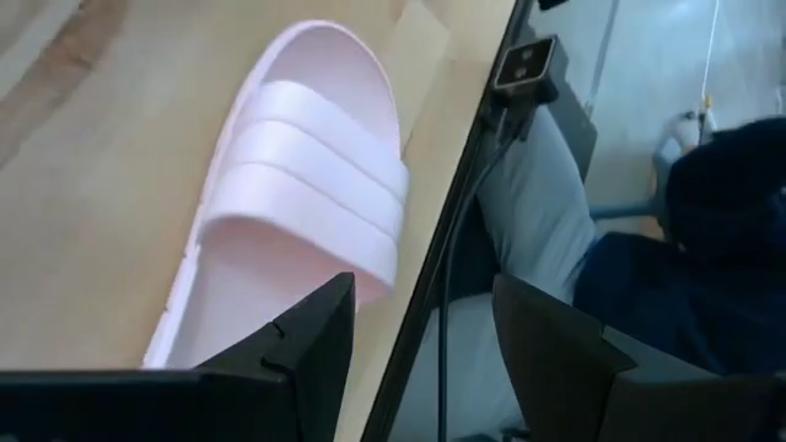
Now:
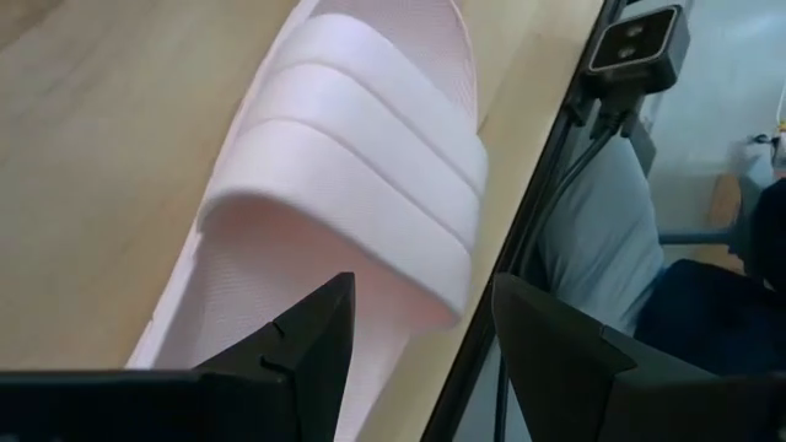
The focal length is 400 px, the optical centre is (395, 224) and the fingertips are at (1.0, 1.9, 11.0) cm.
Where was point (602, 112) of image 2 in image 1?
[507, 120]
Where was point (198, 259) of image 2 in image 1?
[199, 265]
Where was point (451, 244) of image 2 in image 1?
[384, 240]
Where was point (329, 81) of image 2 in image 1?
[283, 133]
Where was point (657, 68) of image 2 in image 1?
[543, 85]
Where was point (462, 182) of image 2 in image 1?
[390, 196]
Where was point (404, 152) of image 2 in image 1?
[341, 175]
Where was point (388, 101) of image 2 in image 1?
[327, 142]
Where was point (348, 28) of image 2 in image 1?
[292, 92]
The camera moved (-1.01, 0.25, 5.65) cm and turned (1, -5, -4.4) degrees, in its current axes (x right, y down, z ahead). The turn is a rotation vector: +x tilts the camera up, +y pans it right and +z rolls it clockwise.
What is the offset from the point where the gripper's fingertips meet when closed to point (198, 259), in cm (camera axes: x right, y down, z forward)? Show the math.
Same point in image 1: (199, 265)
Lens distortion: small
With the camera's turn undone = (199, 265) rotated by (-1, 5, 4.4) degrees = (238, 257)
Shift in x = 238 - 198 = 40 px
Pixels from centre = 238 - 395 = -157 px
Depth = (focal length × move right - pixels from centre × move ahead) / shift = (400 × (-1.01) - (-157) × 5.65) / 40 = (-404 - (-887.05)) / 40 = 483.05 / 40 = 12.1 cm
Right of the camera = (x - centre x) × depth / focal length = (198 - 395) × 12.1 / 400 = -6.0 cm
Down from the camera = (y - centre y) × depth / focal length = (259 - 224) × 12.1 / 400 = 1.1 cm
From the fingertips = (right, down, depth) - fingertips = (-6.0, 1.1, 12.1) - (1.0, 1.9, 11.0) = (-7.0, -0.8, 1.1) cm
Would the fingertips close on that exact spot? no
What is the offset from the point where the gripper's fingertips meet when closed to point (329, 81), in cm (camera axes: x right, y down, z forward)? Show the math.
Same point in image 1: (283, 133)
Lens distortion: small
With the camera's turn undone = (283, 133) rotated by (-1, 5, 4.4) degrees = (327, 135)
Shift in y = 135 - 81 = 54 px
Pixels from centre = 135 - 224 = -89 px
Depth = (focal length × move down - pixels from centre × move ahead) / shift = (400 × 0.25 - (-89) × 5.65) / 54 = (100 - (-502.85)) / 54 = 602.85 / 54 = 11.2 cm
Right of the camera = (x - centre x) × depth / focal length = (329 - 395) × 11.2 / 400 = -1.8 cm
Down from the camera = (y - centre y) × depth / focal length = (81 - 224) × 11.2 / 400 = -4.0 cm
From the fingertips = (right, down, depth) - fingertips = (-1.8, -4.0, 11.2) - (1.0, 1.9, 11.0) = (-2.8, -5.9, 0.2) cm
Would the fingertips close on that exact spot? no
